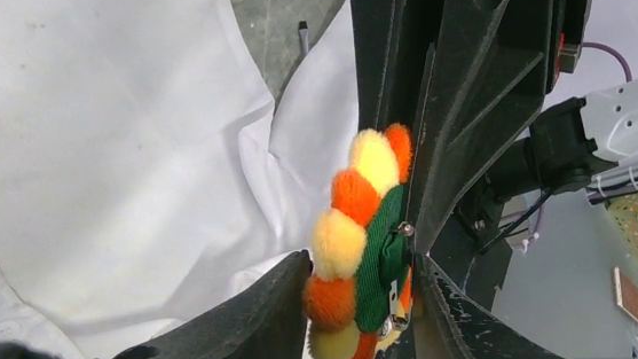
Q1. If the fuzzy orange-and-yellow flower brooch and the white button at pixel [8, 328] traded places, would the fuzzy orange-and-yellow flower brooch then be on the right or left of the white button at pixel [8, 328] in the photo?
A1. left

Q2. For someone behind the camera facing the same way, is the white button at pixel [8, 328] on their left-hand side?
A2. yes

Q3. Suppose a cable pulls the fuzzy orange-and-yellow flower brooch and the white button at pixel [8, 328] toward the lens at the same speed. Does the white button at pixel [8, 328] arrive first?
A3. no

